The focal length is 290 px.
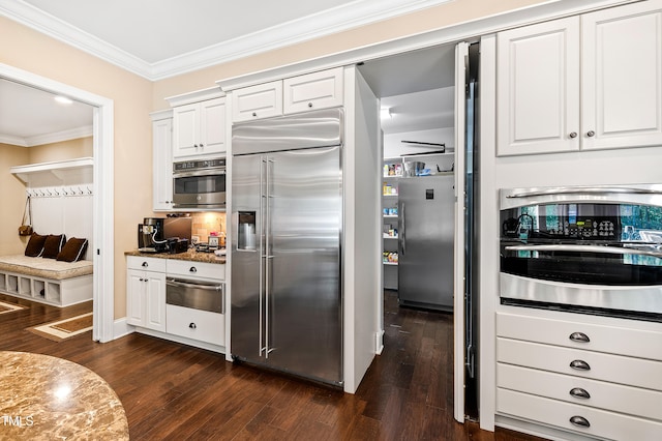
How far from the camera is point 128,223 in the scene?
3.28 metres

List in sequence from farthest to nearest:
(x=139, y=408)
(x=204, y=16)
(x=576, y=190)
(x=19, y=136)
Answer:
(x=19, y=136), (x=204, y=16), (x=139, y=408), (x=576, y=190)

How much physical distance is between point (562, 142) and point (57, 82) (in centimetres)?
403

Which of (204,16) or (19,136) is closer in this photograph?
(204,16)

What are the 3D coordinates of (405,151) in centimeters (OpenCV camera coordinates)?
(135, -124, 529)

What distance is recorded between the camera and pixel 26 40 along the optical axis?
8.18ft

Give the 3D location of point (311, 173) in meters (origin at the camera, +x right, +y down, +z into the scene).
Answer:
(-0.15, -0.36, 2.24)

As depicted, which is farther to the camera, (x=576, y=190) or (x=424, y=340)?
(x=424, y=340)

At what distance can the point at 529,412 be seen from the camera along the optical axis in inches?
68.2

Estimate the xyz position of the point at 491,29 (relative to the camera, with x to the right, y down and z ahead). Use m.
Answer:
(0.97, -1.15, 1.77)

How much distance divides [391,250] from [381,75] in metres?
3.50

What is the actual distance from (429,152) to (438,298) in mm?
2334

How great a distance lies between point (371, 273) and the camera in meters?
2.70

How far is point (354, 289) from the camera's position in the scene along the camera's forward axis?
2189mm

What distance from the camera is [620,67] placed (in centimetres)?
156

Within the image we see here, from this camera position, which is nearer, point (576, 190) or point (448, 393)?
point (576, 190)

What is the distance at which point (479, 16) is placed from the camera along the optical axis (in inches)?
85.7

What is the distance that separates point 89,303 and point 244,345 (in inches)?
137

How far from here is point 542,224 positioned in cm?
172

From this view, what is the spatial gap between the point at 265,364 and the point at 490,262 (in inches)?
74.9

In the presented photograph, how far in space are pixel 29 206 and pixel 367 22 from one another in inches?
286

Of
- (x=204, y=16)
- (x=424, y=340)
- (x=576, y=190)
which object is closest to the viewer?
(x=576, y=190)

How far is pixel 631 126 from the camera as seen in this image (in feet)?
5.07
